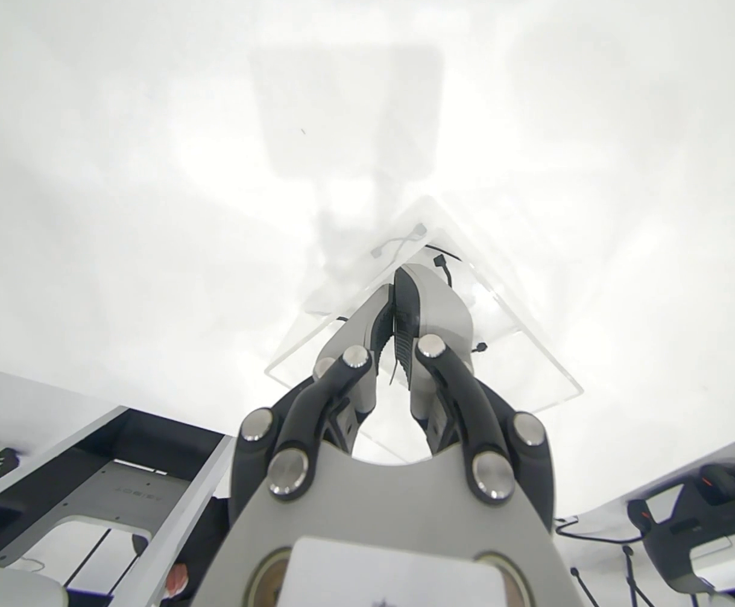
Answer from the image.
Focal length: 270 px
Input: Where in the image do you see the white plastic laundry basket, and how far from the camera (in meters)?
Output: There isn't a white plastic laundry basket in this view.
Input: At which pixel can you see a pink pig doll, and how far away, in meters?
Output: No pink pig doll in view, so I can't say.
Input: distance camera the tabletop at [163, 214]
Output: Roughly 0.134 m.
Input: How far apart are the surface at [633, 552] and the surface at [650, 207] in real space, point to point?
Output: It's about 3.066 m.
